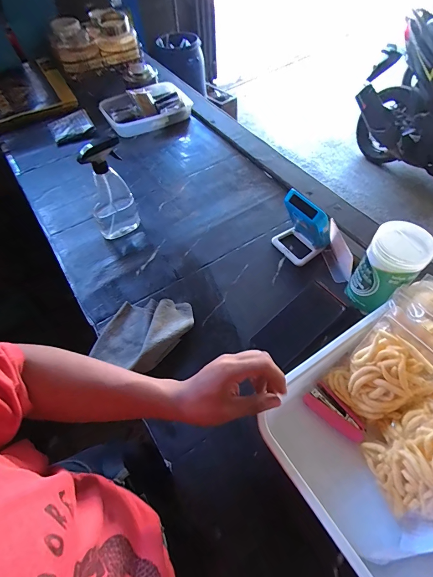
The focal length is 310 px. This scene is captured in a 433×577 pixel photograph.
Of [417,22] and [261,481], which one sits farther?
[417,22]

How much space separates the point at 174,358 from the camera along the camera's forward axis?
0.591 m

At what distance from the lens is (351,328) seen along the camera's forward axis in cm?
50.9

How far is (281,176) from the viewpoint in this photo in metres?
0.853

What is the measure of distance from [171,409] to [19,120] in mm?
1124

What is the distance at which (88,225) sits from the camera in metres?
0.789

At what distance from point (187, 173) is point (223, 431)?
2.214 ft

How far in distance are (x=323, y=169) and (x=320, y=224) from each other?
77.77 inches

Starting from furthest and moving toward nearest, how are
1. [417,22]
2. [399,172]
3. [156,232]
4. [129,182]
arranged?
1. [399,172]
2. [417,22]
3. [129,182]
4. [156,232]

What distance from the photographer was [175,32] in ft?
7.540

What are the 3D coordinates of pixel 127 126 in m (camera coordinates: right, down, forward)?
(-0.270, -0.492, 0.953)

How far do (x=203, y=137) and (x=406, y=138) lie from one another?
1.679 metres

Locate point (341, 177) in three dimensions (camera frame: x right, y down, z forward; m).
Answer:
(0.913, -0.813, 2.293)

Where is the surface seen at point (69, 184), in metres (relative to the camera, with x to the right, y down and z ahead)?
(-0.399, -0.282, 0.856)

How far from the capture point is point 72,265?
726mm

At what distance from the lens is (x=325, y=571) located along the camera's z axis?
0.412 m

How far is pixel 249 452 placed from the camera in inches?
19.35

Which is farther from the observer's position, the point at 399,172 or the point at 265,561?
the point at 399,172

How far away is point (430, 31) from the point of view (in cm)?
181.4

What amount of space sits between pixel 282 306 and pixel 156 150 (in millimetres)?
622

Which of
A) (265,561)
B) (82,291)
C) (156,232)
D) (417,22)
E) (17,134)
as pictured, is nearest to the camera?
(265,561)

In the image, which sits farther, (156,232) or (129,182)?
(129,182)

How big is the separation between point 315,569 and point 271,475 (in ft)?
0.384
